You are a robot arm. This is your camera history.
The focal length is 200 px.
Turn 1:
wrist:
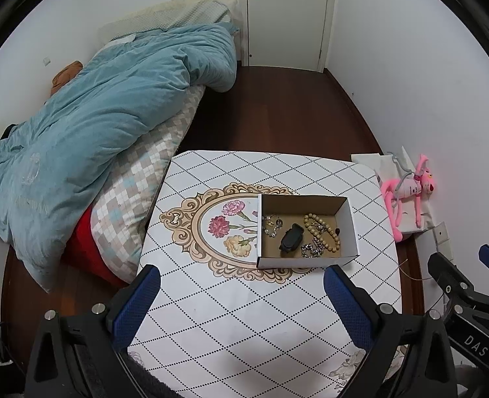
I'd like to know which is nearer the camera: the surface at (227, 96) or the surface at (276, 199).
surface at (276, 199)

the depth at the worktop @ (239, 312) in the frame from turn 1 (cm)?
31.5

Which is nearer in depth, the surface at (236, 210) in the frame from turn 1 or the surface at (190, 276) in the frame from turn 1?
surface at (190, 276) in the frame from turn 1

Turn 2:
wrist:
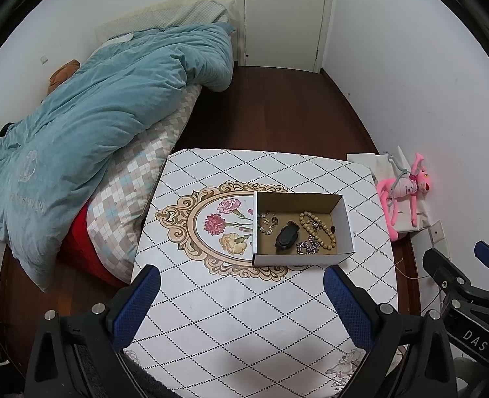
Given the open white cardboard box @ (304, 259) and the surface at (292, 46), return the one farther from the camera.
surface at (292, 46)

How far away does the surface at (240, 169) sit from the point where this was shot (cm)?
48.8

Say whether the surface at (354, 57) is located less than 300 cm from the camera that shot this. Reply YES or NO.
YES.

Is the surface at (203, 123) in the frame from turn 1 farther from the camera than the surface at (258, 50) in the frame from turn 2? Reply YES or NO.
NO.

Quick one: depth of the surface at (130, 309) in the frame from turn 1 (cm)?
6.8

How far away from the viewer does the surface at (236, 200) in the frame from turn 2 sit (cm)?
43.9

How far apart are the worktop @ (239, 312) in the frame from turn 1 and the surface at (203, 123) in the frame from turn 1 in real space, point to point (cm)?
125.5

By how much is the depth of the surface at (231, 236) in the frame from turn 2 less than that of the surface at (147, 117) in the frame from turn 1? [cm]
6.5

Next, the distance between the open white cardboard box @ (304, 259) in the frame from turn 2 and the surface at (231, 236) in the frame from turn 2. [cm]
15.2

